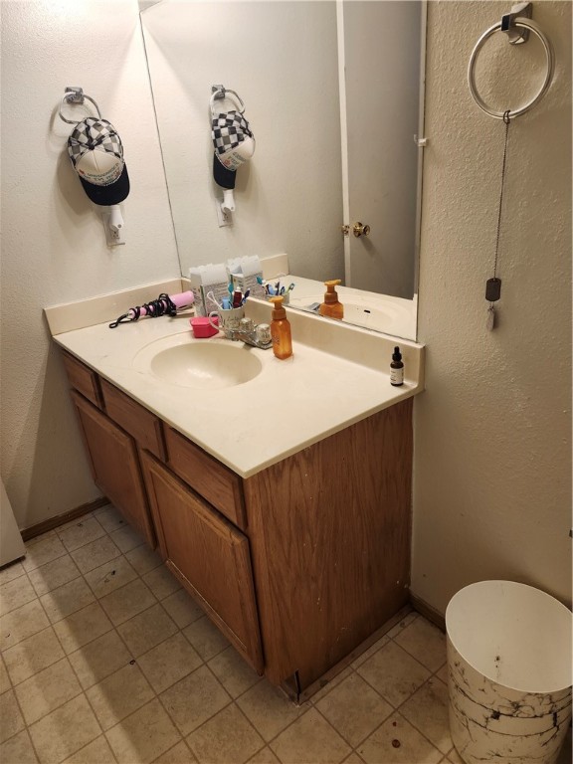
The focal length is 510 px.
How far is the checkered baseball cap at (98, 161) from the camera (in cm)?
174.2
